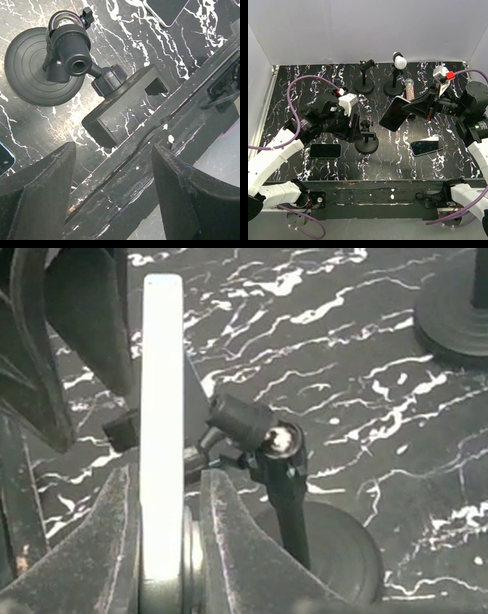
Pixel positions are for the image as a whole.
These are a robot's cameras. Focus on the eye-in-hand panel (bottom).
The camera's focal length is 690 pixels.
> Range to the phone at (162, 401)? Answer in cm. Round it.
approx. 12 cm
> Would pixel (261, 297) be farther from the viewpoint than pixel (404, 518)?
yes
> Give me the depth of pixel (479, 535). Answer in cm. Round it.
approx. 50 cm
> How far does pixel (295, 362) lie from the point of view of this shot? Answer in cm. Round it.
approx. 62 cm
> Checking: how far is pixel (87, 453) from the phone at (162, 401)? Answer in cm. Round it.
approx. 51 cm
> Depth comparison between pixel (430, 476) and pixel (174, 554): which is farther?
pixel (430, 476)
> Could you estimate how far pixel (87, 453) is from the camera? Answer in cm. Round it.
approx. 61 cm
